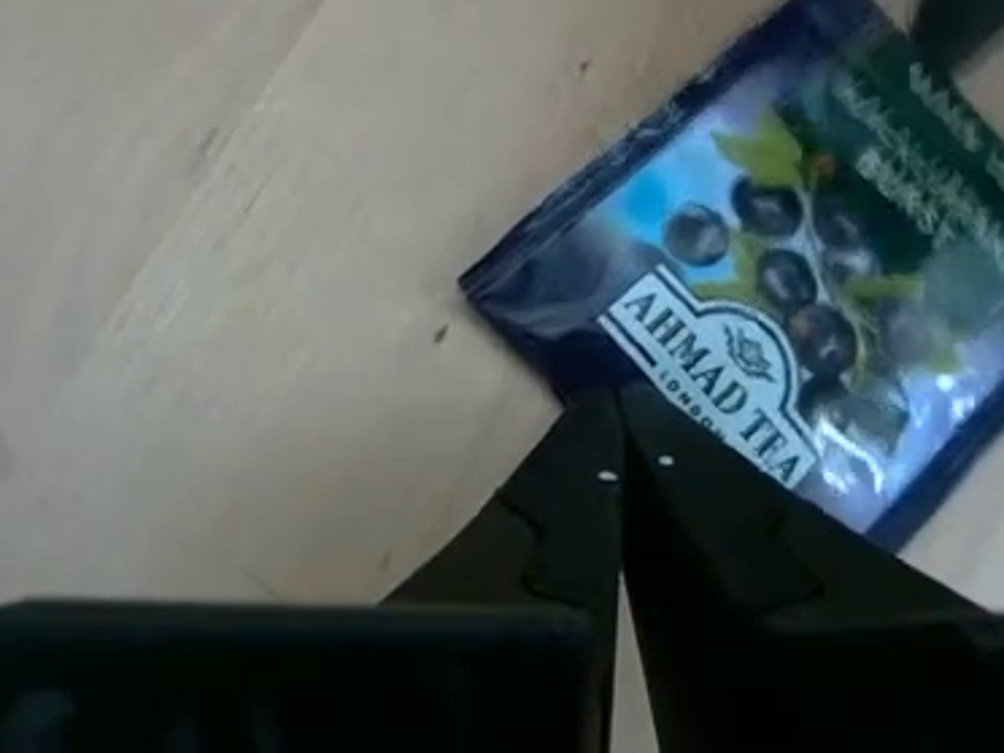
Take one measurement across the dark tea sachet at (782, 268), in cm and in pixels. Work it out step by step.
Actual size ≈ 6.5 cm
Edge pixels: (645, 123), (967, 465)
Size in the image = sqrt((967 - 645)^2 + (465 - 123)^2) = 470 px
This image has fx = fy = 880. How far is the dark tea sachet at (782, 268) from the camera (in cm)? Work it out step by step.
Distance = focal length * actual size / size in the image = 880 * 6.5 / 470 = 12.2 cm
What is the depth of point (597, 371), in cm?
11.2
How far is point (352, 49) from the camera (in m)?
0.12
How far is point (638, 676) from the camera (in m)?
0.10
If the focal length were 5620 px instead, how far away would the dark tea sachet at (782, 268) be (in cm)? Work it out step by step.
Distance = focal length * actual size / size in the image = 5620 * 6.5 / 470 = 77.7 cm
